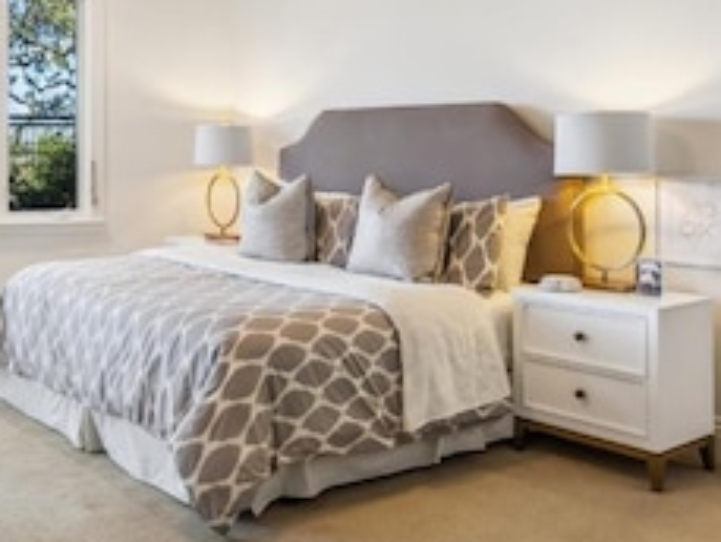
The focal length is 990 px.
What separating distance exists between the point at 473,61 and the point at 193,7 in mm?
2147

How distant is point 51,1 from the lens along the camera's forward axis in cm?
575

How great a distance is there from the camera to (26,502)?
11.0ft

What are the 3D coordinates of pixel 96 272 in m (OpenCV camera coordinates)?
(-1.17, 0.01, 4.26)

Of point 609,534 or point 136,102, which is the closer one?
point 609,534

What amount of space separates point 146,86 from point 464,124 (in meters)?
2.25

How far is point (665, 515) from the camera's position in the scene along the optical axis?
3.61 metres

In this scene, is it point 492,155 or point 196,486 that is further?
point 492,155

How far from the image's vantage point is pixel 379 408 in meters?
3.59

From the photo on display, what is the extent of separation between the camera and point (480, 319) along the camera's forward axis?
4.05 meters

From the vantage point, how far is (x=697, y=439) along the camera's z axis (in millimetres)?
3986

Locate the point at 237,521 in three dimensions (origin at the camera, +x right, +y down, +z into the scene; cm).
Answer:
(-41, 80, 328)

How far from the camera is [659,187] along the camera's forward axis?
170 inches

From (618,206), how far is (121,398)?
2.25 metres

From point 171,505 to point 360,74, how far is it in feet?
9.46

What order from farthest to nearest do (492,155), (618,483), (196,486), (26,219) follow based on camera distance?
(26,219), (492,155), (618,483), (196,486)

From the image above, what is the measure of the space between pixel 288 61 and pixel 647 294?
2774mm

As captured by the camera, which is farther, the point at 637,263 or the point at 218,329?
the point at 637,263

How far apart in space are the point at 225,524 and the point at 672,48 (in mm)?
2594

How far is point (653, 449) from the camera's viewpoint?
12.5 feet

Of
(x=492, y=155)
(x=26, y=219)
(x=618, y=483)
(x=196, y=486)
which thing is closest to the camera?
(x=196, y=486)

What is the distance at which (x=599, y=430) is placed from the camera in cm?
396

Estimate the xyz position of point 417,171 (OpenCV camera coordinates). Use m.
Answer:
(0.26, -0.51, 5.02)
